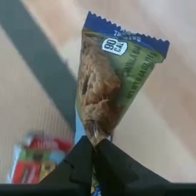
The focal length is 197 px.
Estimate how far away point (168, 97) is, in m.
0.14
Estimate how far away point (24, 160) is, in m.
0.13
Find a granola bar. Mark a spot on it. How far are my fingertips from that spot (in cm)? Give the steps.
Where the fingertips would meet: pixel (92, 143), depth ≈ 10.9 cm
Granola bar: pixel (117, 84), depth ≈ 8.8 cm
Ahead = object depth - fingertip depth = 8.8 - 10.9 = -2.1 cm
Right of the fingertips ≈ 0.9 cm
Down from the fingertips ≈ -3.0 cm
Distance = √(ahead² + right² + down²) = √((-2.1)² + 0.9² + (-3.0)²) = 3.8 cm
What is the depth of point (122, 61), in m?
0.09
